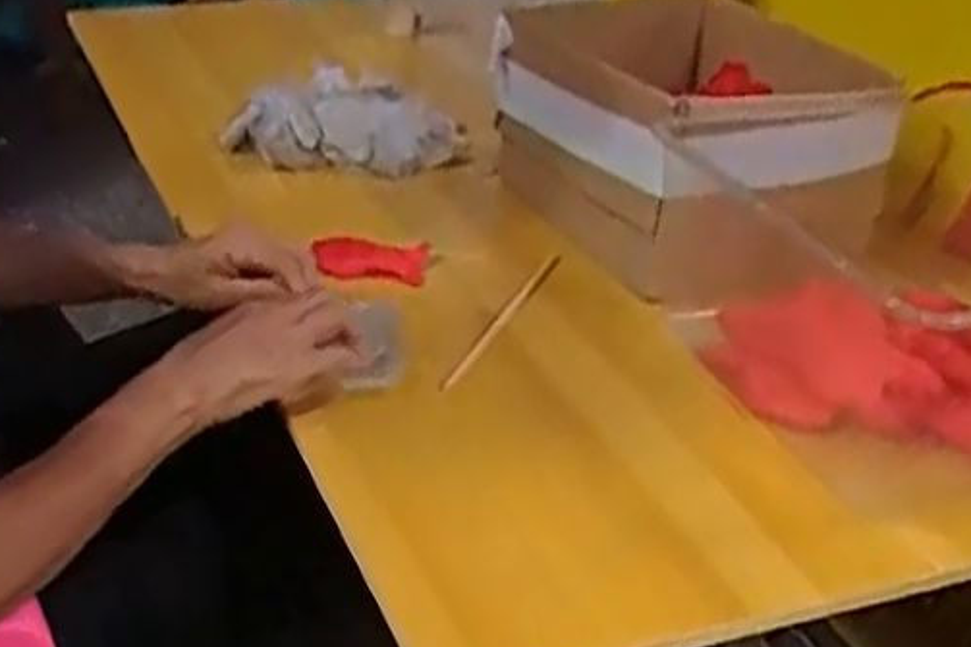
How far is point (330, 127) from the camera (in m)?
1.143
